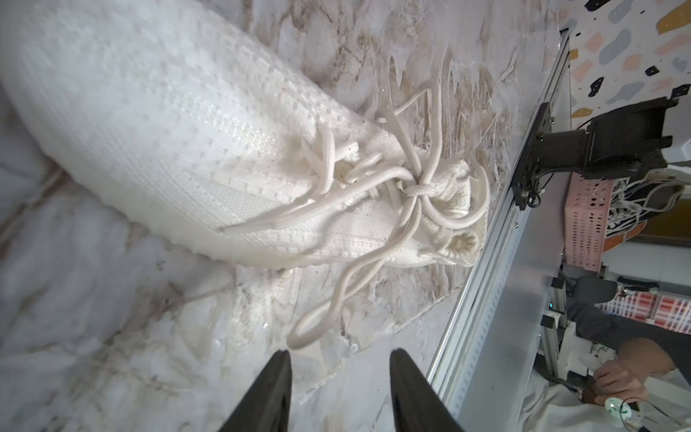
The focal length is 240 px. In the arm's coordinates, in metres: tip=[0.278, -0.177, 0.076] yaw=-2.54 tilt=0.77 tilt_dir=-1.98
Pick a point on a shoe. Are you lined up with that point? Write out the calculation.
Shoe: at (200, 135)
Going straight down, the gripper lands at: (274, 308)
Gap right in the picture ~ -0.041 m
Gap up in the picture ~ 0.079 m
Picture right, in the arm's axes = (cos(yaw), sin(yaw)) = (cos(-2.54), sin(-2.54)) = (-0.824, -0.566)
Picture up, in the arm's axes = (-sin(yaw), cos(yaw)) = (0.566, -0.824)
Move = gap right * picture right + gap up * picture up = -0.041 * (-0.824, -0.566) + 0.079 * (0.566, -0.824) = (0.078, -0.042) m
Goal = tip + move = (0.278, -0.177) + (0.078, -0.042) = (0.356, -0.219) m
Length of the move = sqrt(0.078**2 + (-0.042)**2) = 0.089 m
Lined up (within 0.02 m)? 0.089 >= 0.02, so no
